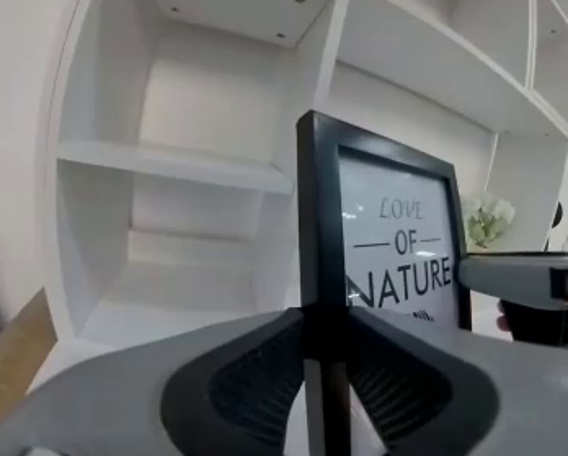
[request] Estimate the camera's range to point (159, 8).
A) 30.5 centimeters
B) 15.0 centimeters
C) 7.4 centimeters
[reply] A) 30.5 centimeters
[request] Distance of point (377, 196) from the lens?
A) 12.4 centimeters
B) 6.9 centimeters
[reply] A) 12.4 centimeters
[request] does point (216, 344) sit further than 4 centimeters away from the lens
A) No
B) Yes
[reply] B) Yes
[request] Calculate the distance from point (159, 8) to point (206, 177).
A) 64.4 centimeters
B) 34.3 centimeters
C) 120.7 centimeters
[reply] B) 34.3 centimeters
